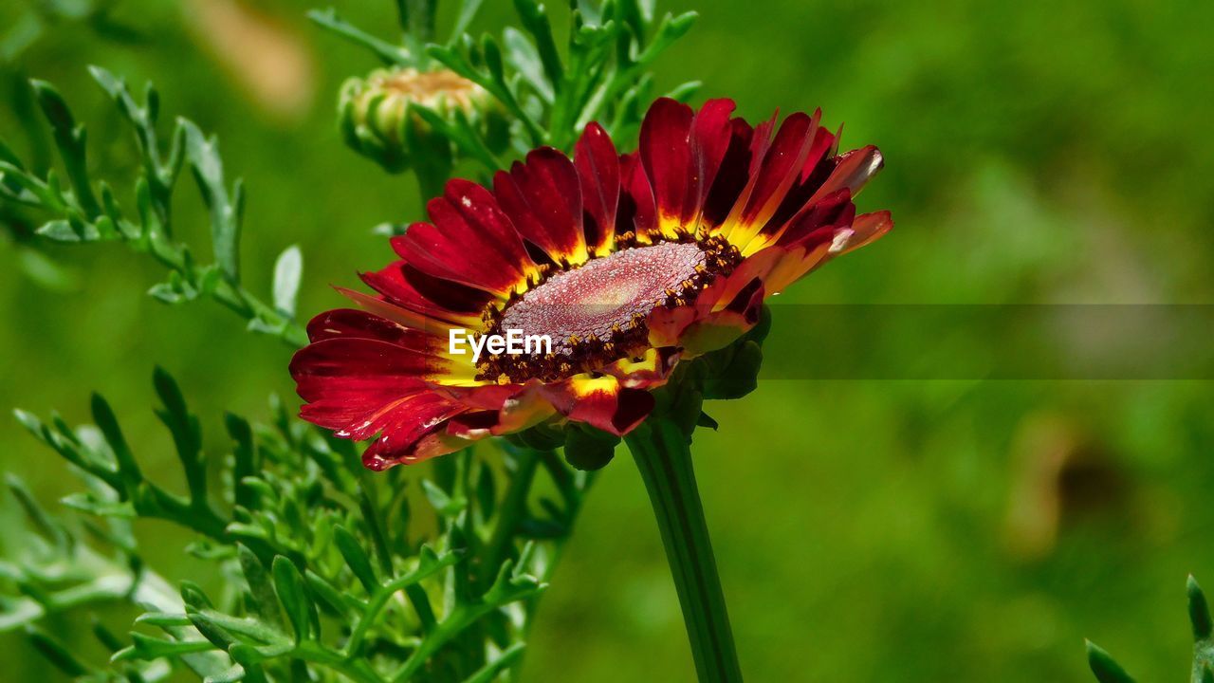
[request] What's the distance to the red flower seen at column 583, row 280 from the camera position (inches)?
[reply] 8.6 in
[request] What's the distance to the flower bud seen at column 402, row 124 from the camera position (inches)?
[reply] 10.0 in
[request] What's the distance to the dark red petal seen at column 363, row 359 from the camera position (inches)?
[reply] 8.2 in
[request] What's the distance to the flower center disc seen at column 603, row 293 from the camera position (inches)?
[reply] 8.4 in
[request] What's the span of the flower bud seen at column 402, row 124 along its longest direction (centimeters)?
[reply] 1.9 cm
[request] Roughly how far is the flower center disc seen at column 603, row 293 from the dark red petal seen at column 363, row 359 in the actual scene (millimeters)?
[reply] 24 mm
